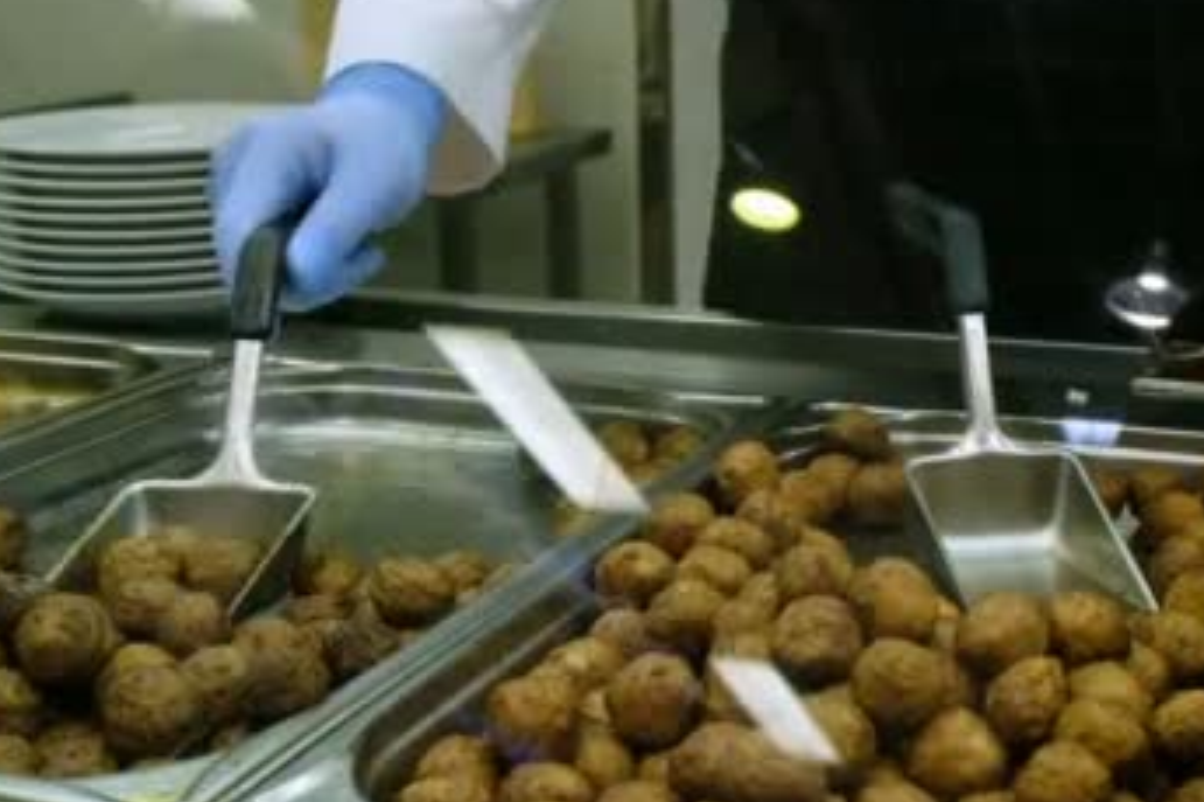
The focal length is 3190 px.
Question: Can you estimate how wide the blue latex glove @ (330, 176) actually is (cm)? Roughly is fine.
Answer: It's about 11 cm across.

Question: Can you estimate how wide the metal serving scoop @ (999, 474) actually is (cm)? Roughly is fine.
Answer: It's about 8 cm across.

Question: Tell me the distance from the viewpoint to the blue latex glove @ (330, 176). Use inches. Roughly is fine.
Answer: Approximately 72 in.

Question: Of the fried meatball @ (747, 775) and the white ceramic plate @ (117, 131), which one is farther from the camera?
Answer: The more distant is the white ceramic plate.

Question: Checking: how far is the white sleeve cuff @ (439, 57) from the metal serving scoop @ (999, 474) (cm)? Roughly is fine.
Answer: The distance is about 45 cm.

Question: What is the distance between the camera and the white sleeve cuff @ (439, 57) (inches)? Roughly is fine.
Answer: I'd say 75 in.

